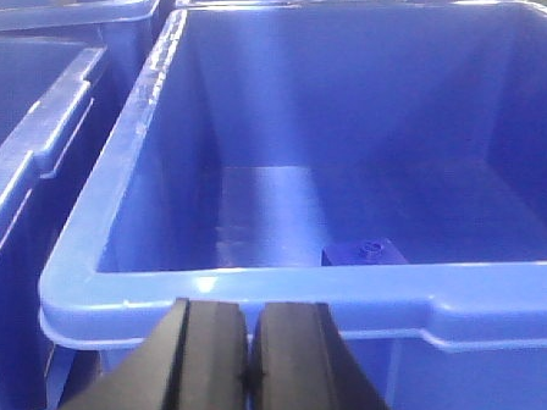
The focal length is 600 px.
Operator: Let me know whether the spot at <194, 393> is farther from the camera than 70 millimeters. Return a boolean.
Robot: True
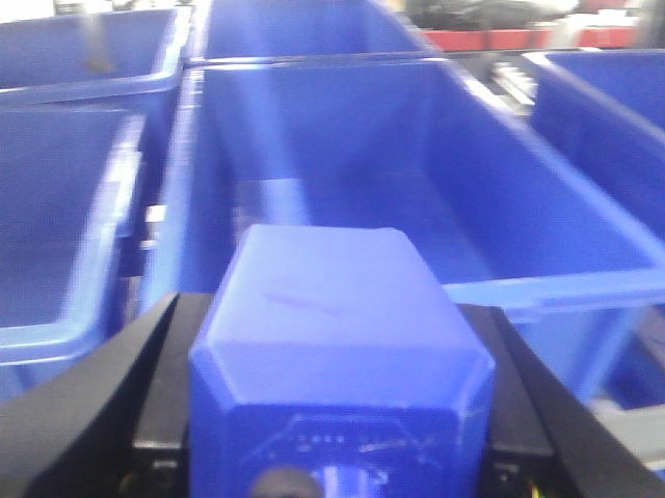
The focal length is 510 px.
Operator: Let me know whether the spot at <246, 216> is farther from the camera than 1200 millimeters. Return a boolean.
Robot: False
